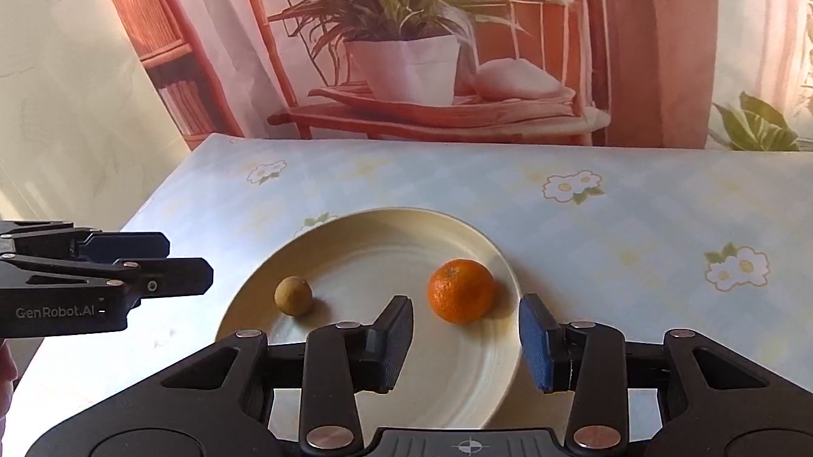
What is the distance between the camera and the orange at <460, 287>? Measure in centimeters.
24.6 centimeters.
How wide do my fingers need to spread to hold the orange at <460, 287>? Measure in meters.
0.038 meters.
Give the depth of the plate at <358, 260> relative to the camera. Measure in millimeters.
313 millimeters.
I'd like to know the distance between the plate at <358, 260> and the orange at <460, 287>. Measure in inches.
3.9 inches.
